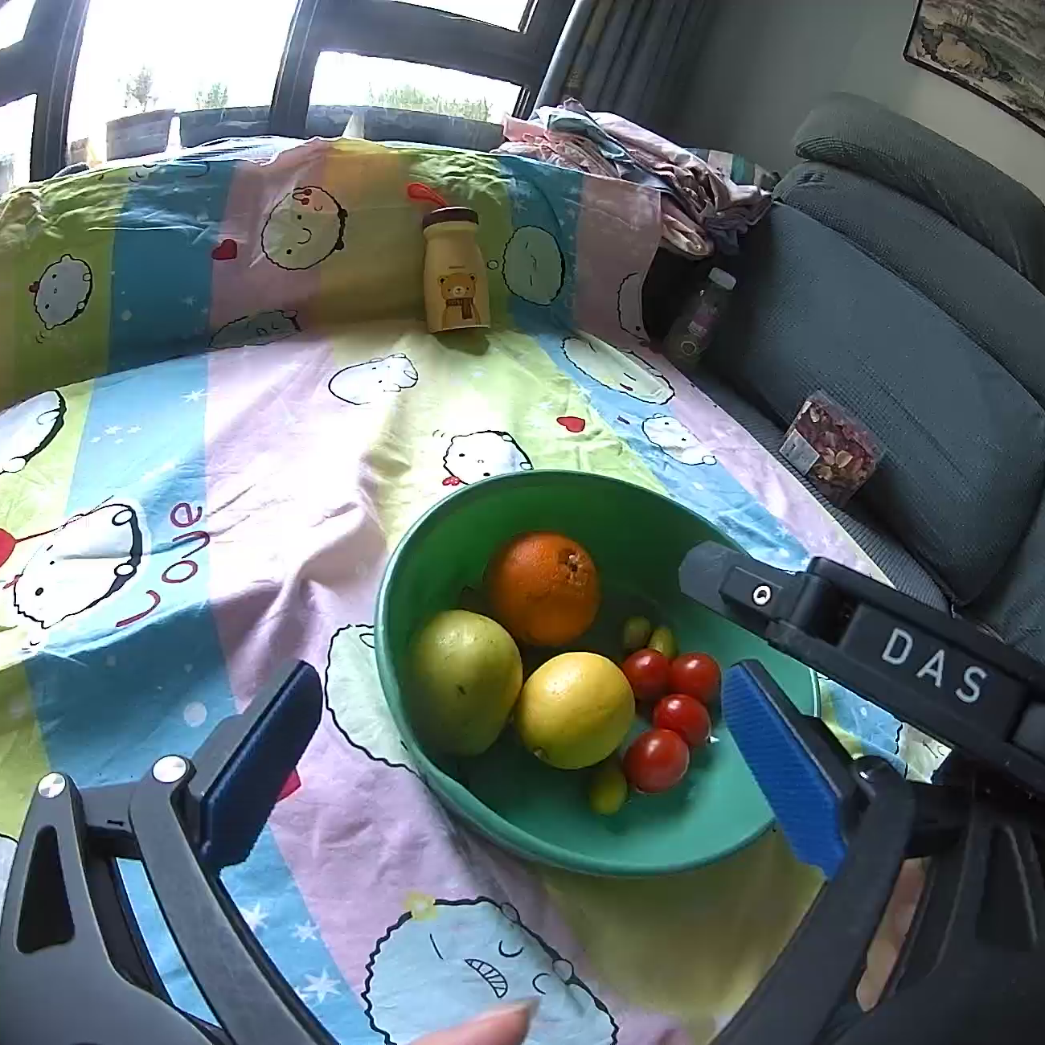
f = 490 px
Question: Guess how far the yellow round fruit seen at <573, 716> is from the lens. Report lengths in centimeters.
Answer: 19.4 cm

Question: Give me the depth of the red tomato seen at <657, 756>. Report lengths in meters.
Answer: 0.207 m

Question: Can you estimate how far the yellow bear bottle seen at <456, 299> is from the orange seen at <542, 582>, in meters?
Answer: 0.342 m

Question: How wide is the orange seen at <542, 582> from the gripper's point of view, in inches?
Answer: 2.3 in

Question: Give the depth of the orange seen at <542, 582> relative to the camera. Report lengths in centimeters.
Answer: 23.9 cm

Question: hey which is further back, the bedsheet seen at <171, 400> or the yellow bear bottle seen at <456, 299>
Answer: The yellow bear bottle

